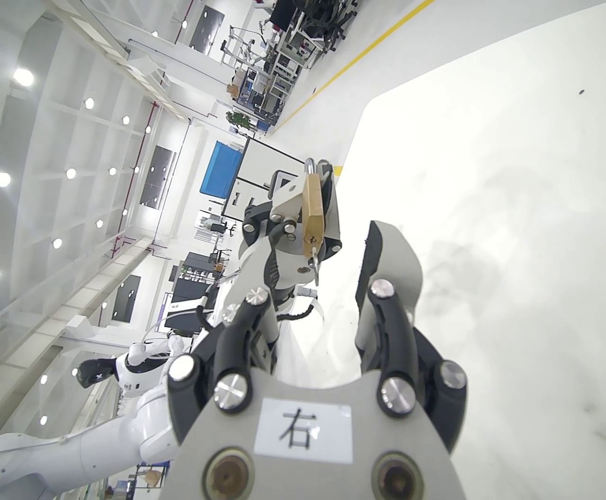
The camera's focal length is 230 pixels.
**So how far away from us is the tabletop near (498, 190) in this picture?**
approx. 23 centimeters

**So how far away from us is point (334, 375) in this picture?**
approx. 39 centimeters

**So how far away from us is point (333, 141) in this picture?**
approx. 247 centimeters

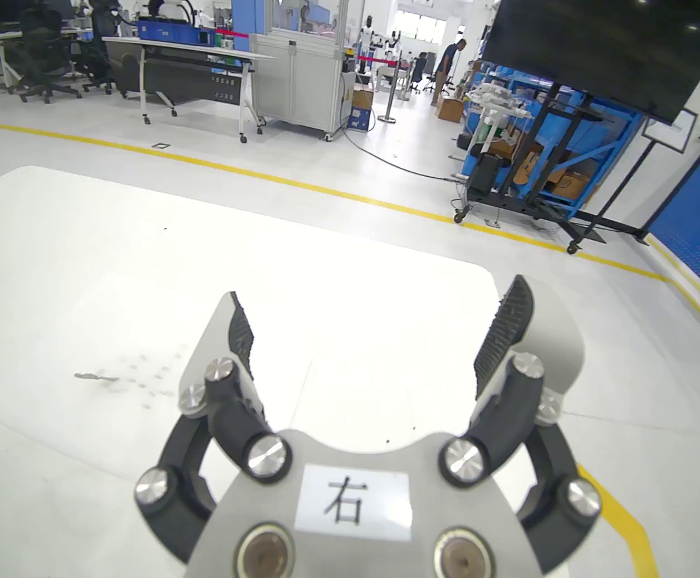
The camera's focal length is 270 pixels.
**So how far away from us is point (532, 242) in this picture?**
approx. 213 centimeters

**So how far away from us is the likely key near (96, 377) in this picture?**
approx. 27 centimeters

**So how far away from us is point (216, 185) in this picture?**
approx. 198 centimeters

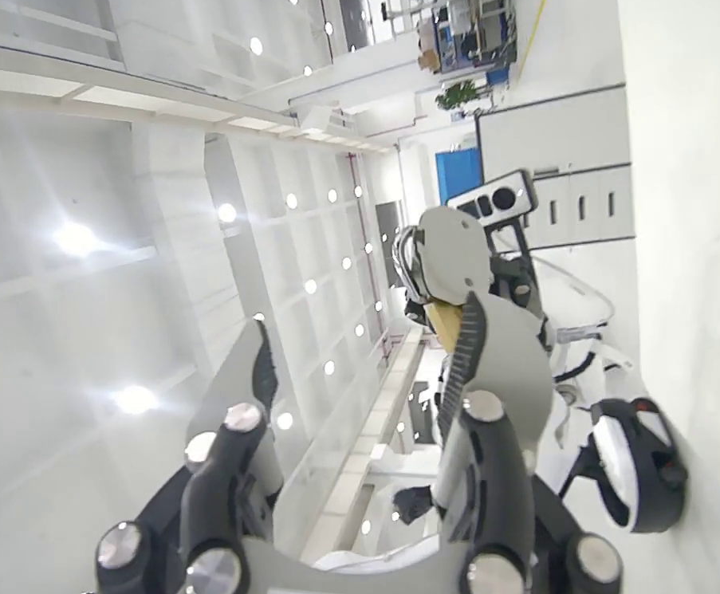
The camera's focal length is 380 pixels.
**So how far away from us is point (115, 15) in this picture?**
approx. 391 centimeters

**So how far away from us is point (240, 213) in this picture?**
approx. 518 centimeters

**So how far away from us is point (19, 396) in this picture?**
approx. 294 centimeters

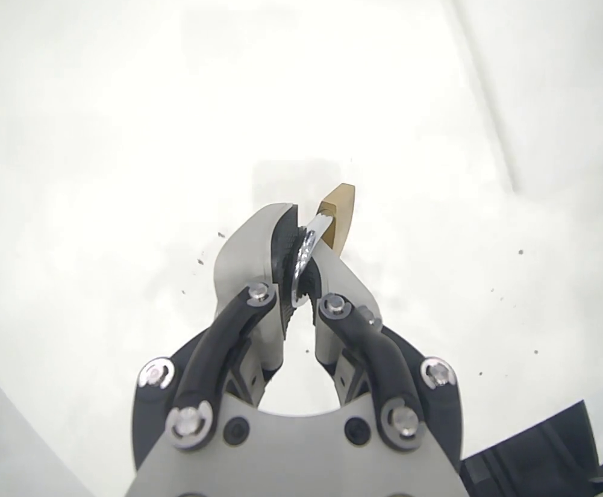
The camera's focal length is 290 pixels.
**So how far away from us is the silver shackle near (306, 252) in this picture?**
approx. 11 centimeters

**So how far away from us is point (116, 25) in this picture?**
approx. 15 centimeters

**So how far away from us is point (453, 212) in this picture?**
approx. 18 centimeters

